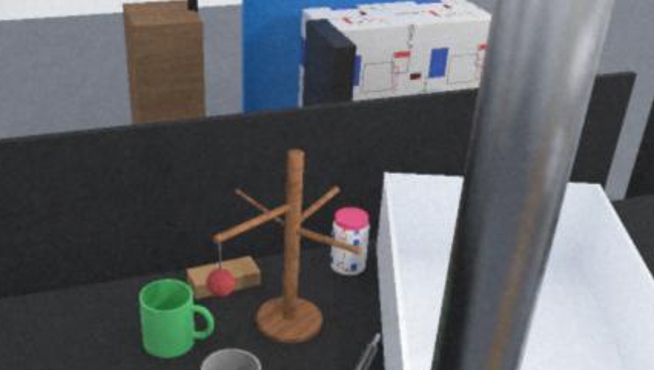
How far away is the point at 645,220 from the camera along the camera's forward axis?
5.688ft

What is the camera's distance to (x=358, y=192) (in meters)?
1.88

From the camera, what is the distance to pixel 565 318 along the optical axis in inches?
55.63

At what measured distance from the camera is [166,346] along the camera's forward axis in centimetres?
125.1

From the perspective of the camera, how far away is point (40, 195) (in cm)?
159.2

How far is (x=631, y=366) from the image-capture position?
1280 millimetres

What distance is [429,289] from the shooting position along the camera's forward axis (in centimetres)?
146.4

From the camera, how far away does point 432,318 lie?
139.0 centimetres

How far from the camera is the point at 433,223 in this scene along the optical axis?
1.54 metres
